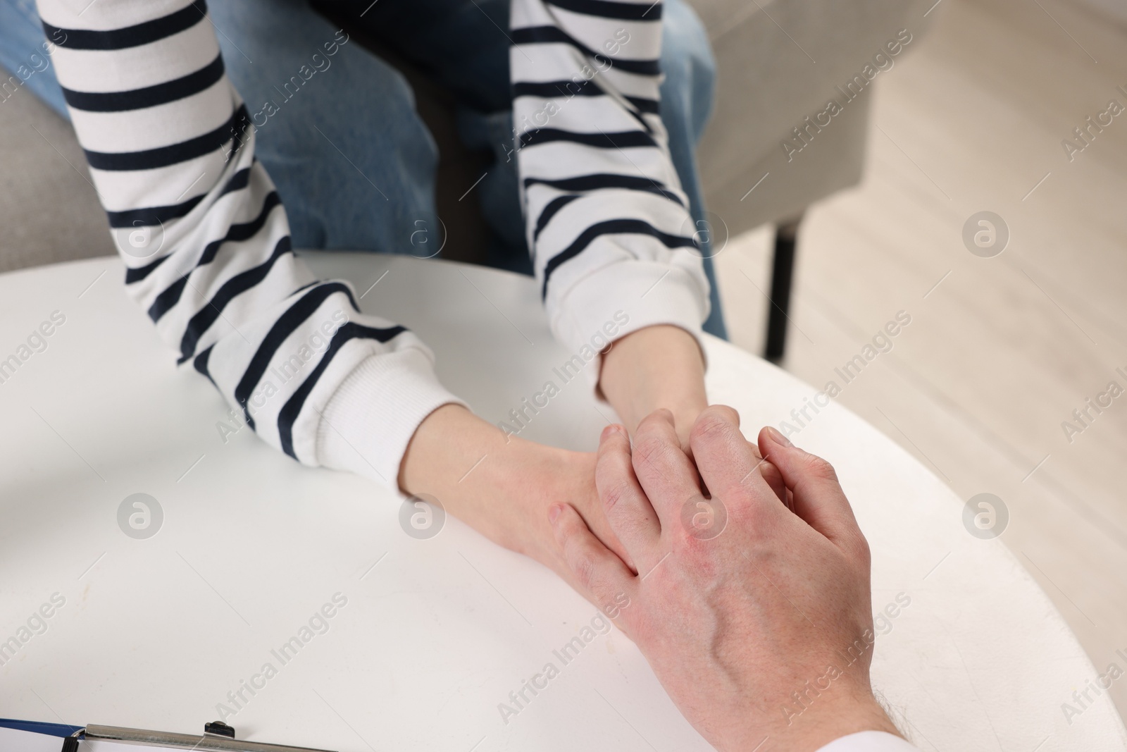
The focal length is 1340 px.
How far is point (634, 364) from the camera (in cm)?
69.7
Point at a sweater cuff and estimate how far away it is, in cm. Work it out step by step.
Pixel: (628, 306)
Opposite edges: (553, 327), (706, 290)
Size in pixels = √((706 - 553)² + (327 - 290)²) = 157 px
Real size ≈ 8.4 cm
Depth = focal length · real size / size in pixels = 1340 · 8.4 / 157 = 71.7 cm
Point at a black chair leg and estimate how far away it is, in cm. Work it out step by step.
Pixel: (781, 289)
Opposite edges: (773, 362), (788, 221)
Size in pixels = √((788 - 773)² + (362 - 221)²) = 142 px
Real size ≈ 13.9 cm
Depth = focal length · real size / size in pixels = 1340 · 13.9 / 142 = 131.2 cm
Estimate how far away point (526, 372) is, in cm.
71.9
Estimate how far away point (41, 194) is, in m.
0.865
